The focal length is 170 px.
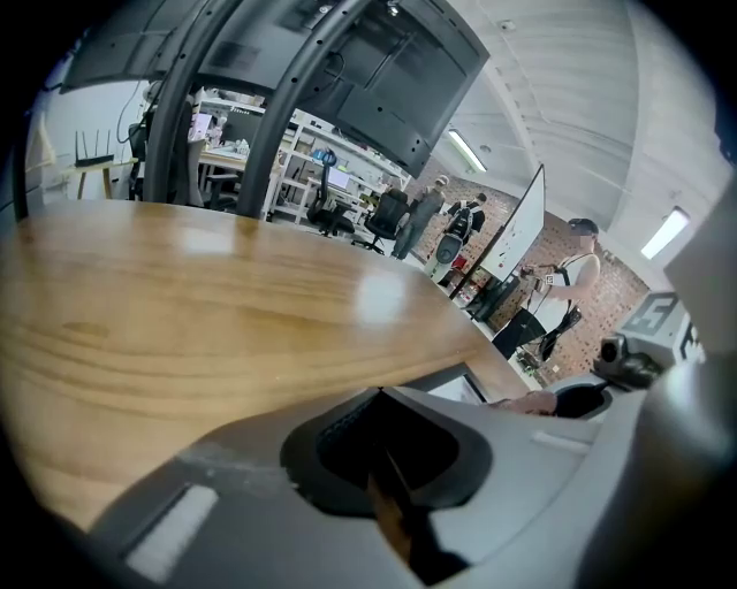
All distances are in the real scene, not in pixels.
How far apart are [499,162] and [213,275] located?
3.946 meters

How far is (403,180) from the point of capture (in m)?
2.570

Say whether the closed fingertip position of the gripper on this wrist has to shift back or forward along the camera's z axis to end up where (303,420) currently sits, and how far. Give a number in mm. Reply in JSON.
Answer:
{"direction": "back", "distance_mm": 46}

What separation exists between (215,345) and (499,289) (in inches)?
127.79

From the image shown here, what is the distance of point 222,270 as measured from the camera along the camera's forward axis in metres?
0.147

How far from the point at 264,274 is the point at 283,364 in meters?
0.113

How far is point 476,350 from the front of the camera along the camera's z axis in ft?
0.885

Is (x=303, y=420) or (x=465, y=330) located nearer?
(x=303, y=420)

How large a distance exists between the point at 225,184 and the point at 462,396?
3.305 m

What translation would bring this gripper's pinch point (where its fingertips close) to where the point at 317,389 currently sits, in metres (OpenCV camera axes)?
(-0.045, 0.009, -0.001)

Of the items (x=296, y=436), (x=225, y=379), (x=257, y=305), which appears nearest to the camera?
(x=296, y=436)

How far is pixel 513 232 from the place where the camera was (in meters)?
1.002

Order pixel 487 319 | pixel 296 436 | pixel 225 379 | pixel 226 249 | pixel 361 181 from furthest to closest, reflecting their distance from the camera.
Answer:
pixel 487 319 → pixel 361 181 → pixel 226 249 → pixel 225 379 → pixel 296 436

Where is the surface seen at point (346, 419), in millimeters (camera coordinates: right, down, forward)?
(-13, 58, 75)

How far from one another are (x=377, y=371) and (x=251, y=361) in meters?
0.100

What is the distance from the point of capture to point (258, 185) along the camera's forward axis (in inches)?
10.20

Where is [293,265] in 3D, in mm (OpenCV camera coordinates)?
(-104, -46, 217)

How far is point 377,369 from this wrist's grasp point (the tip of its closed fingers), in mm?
39

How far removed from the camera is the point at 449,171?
3.303 meters

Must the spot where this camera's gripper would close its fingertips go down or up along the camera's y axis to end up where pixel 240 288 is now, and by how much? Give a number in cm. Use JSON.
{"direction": "up", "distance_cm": 6.4}

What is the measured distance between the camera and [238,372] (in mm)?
91

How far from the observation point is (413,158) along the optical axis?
1.425 feet

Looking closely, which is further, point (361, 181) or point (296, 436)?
point (361, 181)

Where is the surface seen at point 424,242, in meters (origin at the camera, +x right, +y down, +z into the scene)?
(1.241, -1.357, 3.914)

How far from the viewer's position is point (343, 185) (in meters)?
2.189

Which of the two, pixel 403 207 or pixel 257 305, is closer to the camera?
pixel 257 305

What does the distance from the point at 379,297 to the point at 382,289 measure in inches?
1.24
